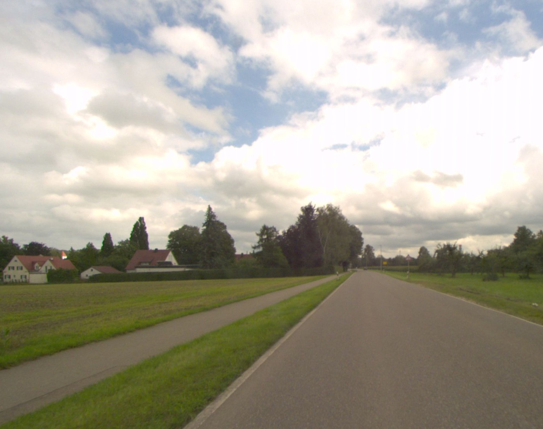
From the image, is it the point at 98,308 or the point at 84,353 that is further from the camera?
the point at 98,308

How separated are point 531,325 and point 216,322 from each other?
1107 centimetres

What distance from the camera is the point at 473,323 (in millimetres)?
9072

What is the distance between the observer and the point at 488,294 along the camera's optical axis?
18.3 metres

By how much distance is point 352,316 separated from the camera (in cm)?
1099

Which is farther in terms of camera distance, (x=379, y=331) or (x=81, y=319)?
(x=81, y=319)

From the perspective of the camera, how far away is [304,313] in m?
11.9

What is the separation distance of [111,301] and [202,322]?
22.4 meters

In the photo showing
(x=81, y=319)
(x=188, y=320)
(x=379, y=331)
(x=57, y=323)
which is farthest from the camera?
(x=81, y=319)

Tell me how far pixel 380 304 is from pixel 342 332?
6.64 meters

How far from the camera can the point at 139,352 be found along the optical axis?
9974 mm

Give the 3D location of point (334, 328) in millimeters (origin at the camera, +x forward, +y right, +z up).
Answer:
(9154, 1672, -2972)

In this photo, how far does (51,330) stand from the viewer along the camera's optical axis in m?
17.4

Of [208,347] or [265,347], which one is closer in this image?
[265,347]

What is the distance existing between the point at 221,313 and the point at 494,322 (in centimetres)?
1186

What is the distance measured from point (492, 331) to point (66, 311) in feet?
86.7

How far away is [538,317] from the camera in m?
9.64

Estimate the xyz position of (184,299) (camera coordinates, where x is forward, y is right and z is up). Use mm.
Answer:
(31168, -6457, -6953)

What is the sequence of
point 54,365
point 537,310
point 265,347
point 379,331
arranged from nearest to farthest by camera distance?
point 265,347, point 379,331, point 54,365, point 537,310

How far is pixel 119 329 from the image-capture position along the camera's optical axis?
552 inches

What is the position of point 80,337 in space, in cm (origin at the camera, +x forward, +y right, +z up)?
(1310, -583, -405)

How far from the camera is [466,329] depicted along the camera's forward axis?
8.10 metres

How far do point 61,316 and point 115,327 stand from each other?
10245 millimetres
